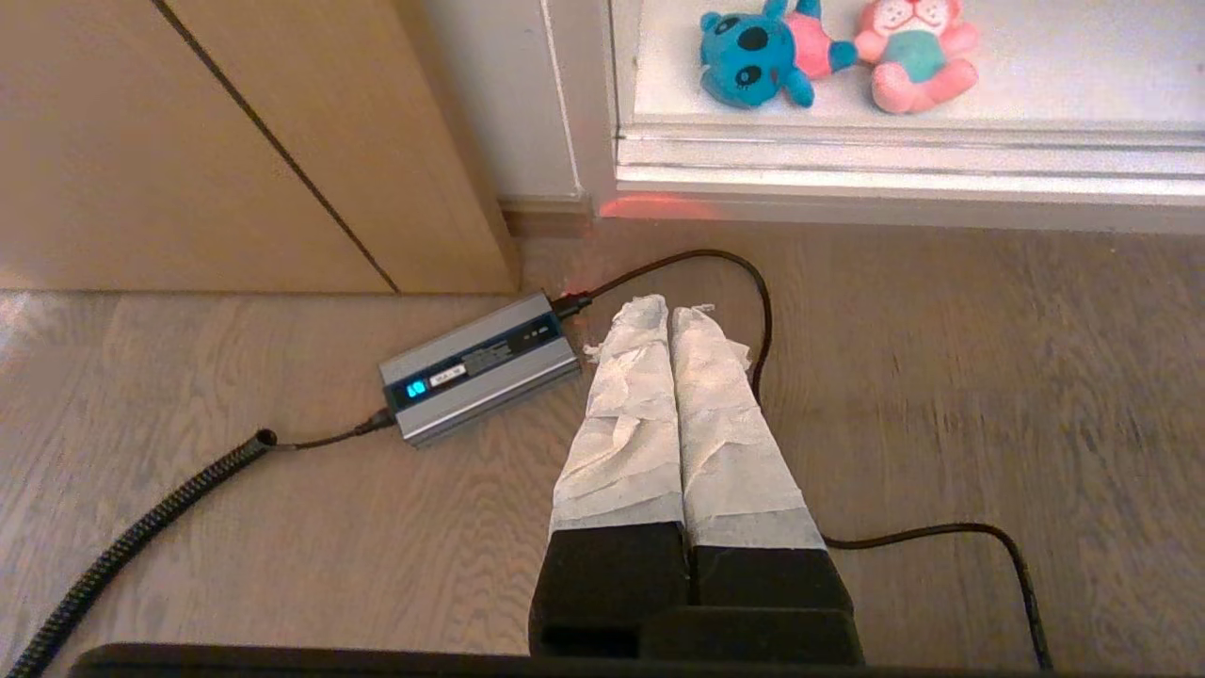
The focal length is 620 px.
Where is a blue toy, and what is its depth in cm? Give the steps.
Pixel: (767, 50)
Edge pixels: (700, 55), (856, 52)
Size in pixels = √((856 − 700)² + (55 − 52)²) = 156 px
Real size ≈ 19.9 cm
Distance = focal length × real size ÷ size in pixels = 620 × 19.9 ÷ 156 = 79.1 cm
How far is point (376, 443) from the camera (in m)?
0.779
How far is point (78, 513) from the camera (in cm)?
77.2
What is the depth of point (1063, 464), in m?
0.713
